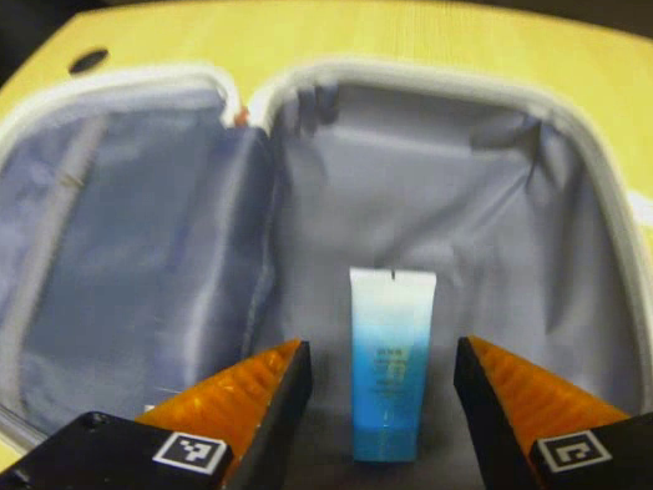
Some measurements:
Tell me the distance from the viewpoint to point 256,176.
About 20.1 centimeters.
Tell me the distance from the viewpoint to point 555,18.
About 34.9 centimeters.
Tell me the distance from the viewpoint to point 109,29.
About 39.8 centimeters.
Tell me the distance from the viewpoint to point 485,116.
About 23.2 centimeters.
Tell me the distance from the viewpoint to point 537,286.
About 21.5 centimeters.
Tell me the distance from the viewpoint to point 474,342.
About 14.1 centimeters.
